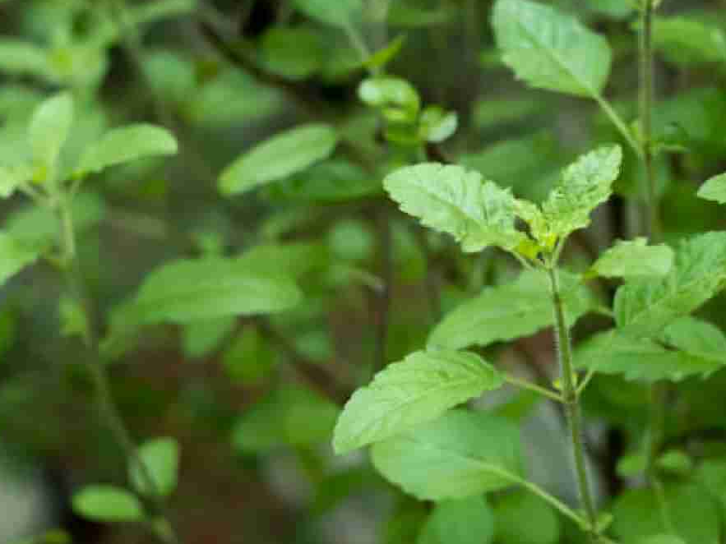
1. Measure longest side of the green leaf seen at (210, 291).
About 0.044m.
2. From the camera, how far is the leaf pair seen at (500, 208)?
About 0.332m.
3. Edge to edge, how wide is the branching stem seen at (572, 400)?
About 0.003m.
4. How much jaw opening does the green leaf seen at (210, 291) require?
About 0.016m.
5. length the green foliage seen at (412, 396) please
About 0.035m.
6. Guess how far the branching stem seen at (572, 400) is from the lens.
About 0.352m.
